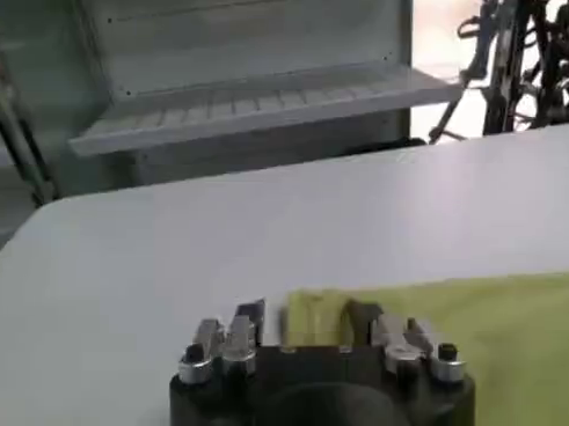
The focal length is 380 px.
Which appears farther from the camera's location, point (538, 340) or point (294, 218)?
point (294, 218)

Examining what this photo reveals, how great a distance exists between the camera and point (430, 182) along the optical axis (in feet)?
1.181

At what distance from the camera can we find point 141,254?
0.306 metres

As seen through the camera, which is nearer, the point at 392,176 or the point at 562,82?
the point at 392,176

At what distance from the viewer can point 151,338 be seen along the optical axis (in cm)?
22.6

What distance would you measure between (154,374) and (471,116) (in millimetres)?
1330

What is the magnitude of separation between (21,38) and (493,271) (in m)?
0.886

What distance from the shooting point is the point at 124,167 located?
1174 millimetres

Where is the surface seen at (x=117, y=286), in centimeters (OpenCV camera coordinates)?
(-12.0, 5.3, 27.3)

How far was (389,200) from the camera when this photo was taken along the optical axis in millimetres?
337

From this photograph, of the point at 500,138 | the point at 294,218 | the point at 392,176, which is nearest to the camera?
the point at 294,218

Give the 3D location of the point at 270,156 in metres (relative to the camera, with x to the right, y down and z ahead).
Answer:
(-0.045, -0.181, 1.240)

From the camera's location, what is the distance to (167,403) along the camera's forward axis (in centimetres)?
18.7

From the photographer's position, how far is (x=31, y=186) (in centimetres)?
76.5

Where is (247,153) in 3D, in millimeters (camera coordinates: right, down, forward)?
(-118, -190, 1226)

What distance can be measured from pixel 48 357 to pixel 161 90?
1.046 metres

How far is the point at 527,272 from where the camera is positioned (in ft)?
0.788

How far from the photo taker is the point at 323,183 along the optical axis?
38.1 cm

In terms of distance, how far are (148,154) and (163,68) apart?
26.0 cm

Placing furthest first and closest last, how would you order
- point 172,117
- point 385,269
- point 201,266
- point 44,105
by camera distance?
point 172,117 > point 44,105 > point 201,266 > point 385,269

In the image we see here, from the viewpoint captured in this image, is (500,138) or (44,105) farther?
(44,105)

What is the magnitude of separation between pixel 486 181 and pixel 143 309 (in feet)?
1.018

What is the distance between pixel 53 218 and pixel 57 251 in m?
0.072
